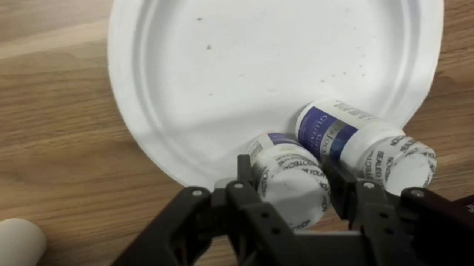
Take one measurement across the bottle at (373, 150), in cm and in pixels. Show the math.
Actual size ≈ 9.6 cm
Edge pixels: (297, 118), (432, 176)
Apparent size = sqrt((432 - 297)^2 + (176 - 118)^2) = 147 px
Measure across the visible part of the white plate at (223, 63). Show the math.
Actual size ≈ 23.4 cm
Edge pixels: (114, 94), (426, 94)
Apparent size = 426 - 114 = 312 px
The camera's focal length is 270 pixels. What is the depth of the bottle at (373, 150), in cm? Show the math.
Distance = focal length * actual size / apparent size = 270 * 9.6 / 147 = 17.6 cm
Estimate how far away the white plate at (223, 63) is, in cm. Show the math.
Distance = focal length * actual size / apparent size = 270 * 23.4 / 312 = 20.2 cm
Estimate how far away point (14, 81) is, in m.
0.202
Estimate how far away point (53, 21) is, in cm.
19.3
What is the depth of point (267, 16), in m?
0.200
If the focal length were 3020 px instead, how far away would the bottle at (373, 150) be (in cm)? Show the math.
Distance = focal length * actual size / apparent size = 3020 * 9.6 / 147 = 197.2 cm
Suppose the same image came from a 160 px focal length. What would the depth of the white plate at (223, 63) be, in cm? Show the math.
Distance = focal length * actual size / apparent size = 160 * 23.4 / 312 = 12.0 cm
